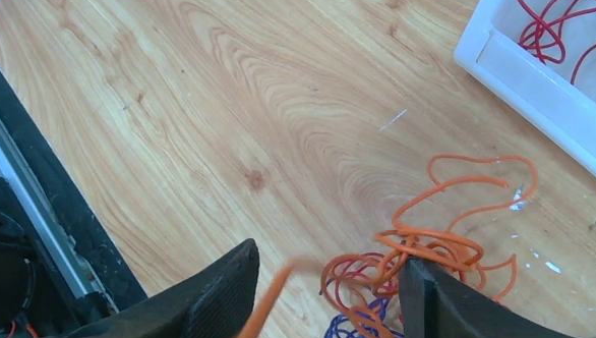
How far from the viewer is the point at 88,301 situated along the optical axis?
34.0 cm

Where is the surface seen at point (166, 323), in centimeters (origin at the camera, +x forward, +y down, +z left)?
(7.9, 2.8, 2.3)

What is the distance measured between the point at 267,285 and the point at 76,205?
19.1 centimetres

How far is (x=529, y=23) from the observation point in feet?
0.794

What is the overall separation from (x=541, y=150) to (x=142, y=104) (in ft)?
0.983

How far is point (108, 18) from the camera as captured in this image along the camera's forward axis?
0.412m

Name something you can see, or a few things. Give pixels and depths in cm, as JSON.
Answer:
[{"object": "white bin", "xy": [550, 106], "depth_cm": 21.8}]

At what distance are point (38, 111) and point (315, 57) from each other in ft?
0.853

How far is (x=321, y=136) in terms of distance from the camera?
305mm

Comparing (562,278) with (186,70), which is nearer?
(562,278)

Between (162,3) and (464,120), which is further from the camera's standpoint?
(162,3)

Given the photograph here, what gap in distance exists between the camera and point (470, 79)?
0.905 feet

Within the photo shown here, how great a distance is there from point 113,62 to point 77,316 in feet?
0.683

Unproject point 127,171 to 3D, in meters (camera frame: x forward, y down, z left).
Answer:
(0.360, 0.003, 0.132)

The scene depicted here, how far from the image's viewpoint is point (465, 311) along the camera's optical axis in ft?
0.264

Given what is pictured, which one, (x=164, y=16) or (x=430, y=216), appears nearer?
(x=430, y=216)

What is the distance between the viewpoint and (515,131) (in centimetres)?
25.7

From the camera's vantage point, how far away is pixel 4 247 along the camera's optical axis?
0.348m
